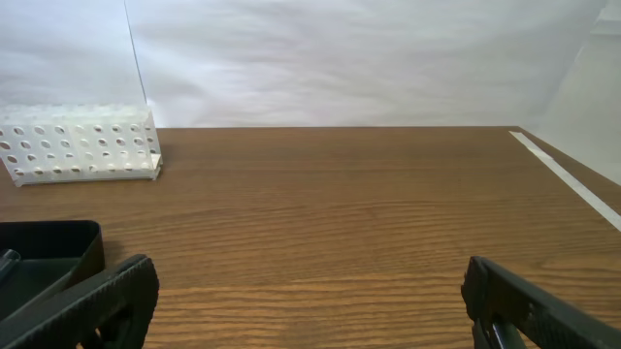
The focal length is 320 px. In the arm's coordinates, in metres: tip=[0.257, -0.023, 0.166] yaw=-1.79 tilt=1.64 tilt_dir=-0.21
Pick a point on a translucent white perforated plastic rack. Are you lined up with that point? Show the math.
Translucent white perforated plastic rack: at (68, 143)
Going straight down, the gripper lands: below the picture
Gap right in the picture ≈ -0.331 m
Gap up in the picture ≈ 0.280 m
Picture right, in the arm's axes = (cos(yaw), sin(yaw)) = (cos(-1.79), sin(-1.79)) = (-0.217, -0.976)
Picture up, in the arm's axes = (-sin(yaw), cos(yaw)) = (0.976, -0.217)
Move = gap right * picture right + gap up * picture up = -0.331 * (-0.217, -0.976) + 0.280 * (0.976, -0.217) = (0.345, 0.262) m
Target = tip + move = (0.257, -0.023) + (0.345, 0.262) = (0.602, 0.239) m
Distance to move = sqrt(0.345^2 + 0.262^2) = 0.433 m
Lined up (within 0.02 m)? 0.433 >= 0.02, so no
